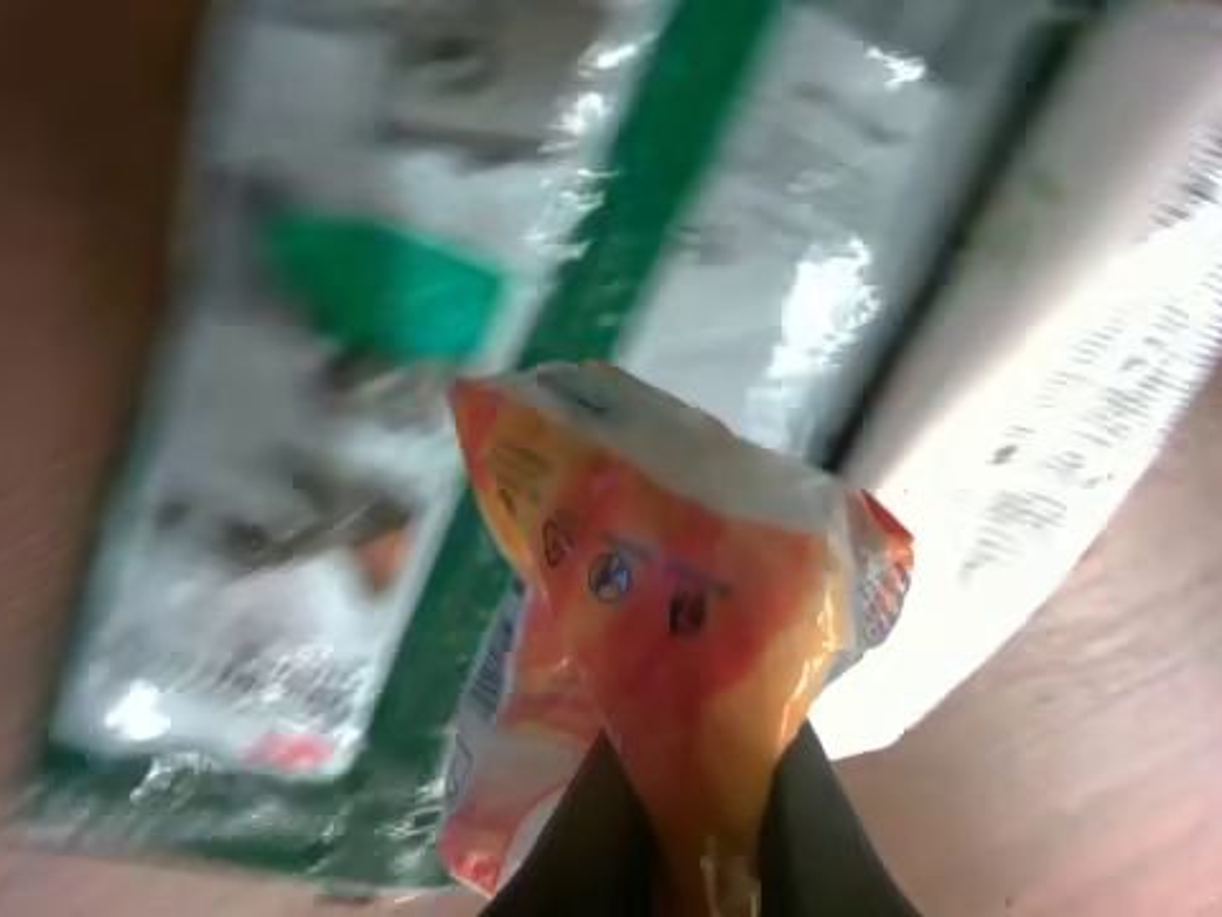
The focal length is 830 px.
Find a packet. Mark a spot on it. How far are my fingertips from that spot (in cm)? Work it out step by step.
Where the fingertips would meet: at (690, 759), depth ≈ 9.5 cm
Packet: at (714, 569), depth ≈ 7.4 cm
Ahead = object depth - fingertip depth = 7.4 - 9.5 = -2.1 cm
Right of the fingertips ≈ 0.2 cm
Down from the fingertips ≈ -2.5 cm
Total distance = √(ahead² + right² + down²) = √((-2.1)² + 0.2² + (-2.5)²) = 3.3 cm
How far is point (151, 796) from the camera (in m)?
0.20
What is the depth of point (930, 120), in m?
0.16
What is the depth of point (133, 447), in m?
0.17
